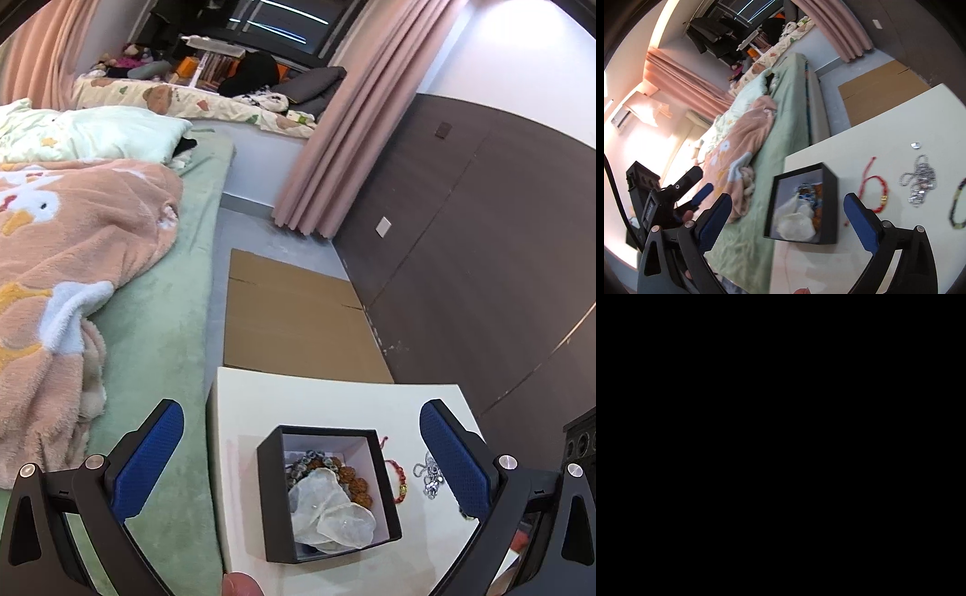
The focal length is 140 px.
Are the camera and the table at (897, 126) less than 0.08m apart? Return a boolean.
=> False
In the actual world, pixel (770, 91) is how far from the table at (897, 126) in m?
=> 0.780m.
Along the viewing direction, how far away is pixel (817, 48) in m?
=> 1.209m.
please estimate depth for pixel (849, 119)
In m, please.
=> 0.871m.
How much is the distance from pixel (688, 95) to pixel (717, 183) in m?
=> 2.084m.
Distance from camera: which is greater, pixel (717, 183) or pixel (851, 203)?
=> Pixel (717, 183).
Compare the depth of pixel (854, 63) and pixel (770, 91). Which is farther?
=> Pixel (854, 63).
